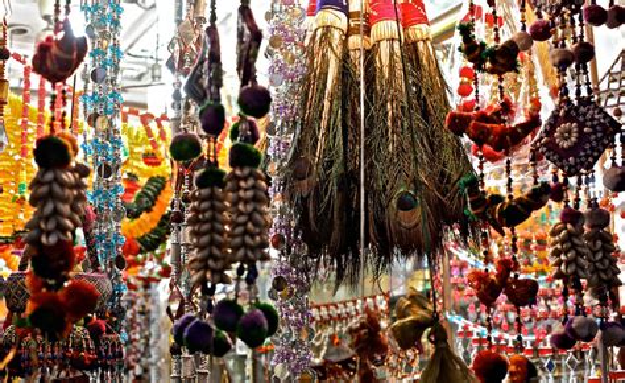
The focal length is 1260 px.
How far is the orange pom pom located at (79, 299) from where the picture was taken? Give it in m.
About 1.335 m.
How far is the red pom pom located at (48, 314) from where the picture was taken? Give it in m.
About 1.297 m.
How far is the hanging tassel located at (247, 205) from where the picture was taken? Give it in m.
About 1.368 m.
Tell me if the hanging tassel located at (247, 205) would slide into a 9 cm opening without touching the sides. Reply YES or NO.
YES
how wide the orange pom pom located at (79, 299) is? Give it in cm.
It's about 4.3 cm across.
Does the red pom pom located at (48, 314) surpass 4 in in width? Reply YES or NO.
NO
